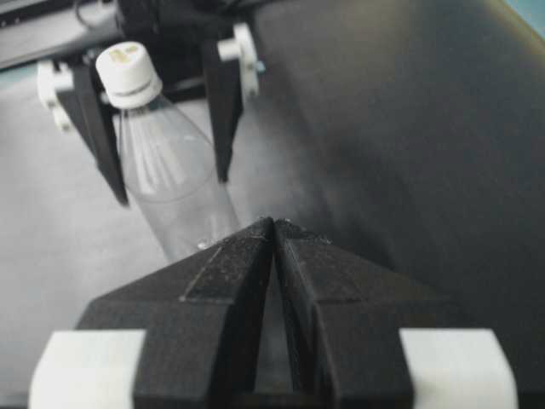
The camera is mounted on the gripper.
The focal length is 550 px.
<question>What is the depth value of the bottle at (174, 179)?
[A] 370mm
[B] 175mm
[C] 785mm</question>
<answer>A</answer>
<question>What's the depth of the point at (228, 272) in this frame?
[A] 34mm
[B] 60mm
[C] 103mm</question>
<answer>C</answer>
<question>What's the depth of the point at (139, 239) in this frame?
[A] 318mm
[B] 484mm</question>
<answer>B</answer>
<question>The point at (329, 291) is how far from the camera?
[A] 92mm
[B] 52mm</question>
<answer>A</answer>
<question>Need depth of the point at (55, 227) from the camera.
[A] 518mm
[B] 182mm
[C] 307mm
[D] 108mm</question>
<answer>A</answer>
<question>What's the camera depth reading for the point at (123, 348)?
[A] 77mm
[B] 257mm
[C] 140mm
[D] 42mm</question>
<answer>A</answer>
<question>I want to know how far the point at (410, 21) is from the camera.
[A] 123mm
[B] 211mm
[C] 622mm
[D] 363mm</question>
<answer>C</answer>
